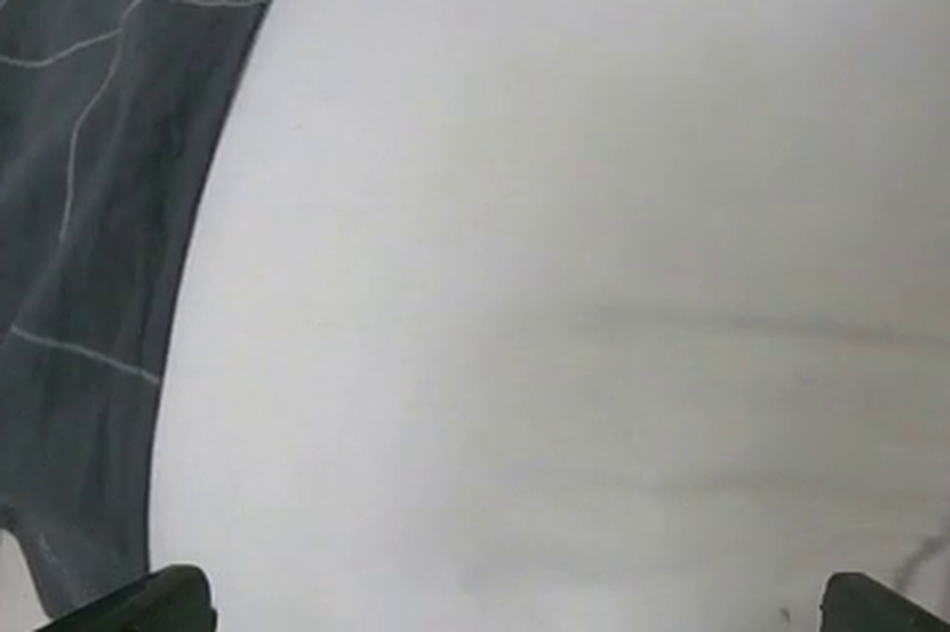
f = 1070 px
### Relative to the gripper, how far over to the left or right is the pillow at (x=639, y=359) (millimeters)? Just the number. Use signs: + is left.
-22

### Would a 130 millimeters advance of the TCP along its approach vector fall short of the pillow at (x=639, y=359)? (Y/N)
N

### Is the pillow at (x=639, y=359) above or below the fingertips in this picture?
above

